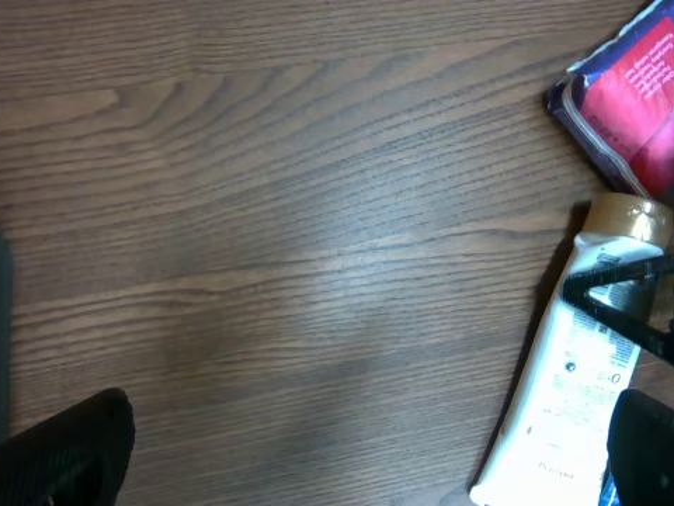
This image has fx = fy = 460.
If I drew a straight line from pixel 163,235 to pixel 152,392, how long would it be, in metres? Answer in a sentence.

The distance of pixel 163,235 from pixel 152,392 is about 0.096 m.

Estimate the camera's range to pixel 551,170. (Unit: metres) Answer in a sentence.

Relative to the camera, pixel 551,170 sits at a depth of 0.302 m.

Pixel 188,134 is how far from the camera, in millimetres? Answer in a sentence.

From the lens, pixel 188,134 is about 293 mm away.

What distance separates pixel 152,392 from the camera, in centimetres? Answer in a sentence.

Seen from the camera, pixel 152,392 lies at a depth of 28.4 cm.

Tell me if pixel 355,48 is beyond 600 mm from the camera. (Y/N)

N

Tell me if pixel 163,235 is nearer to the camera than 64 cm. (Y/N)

Y

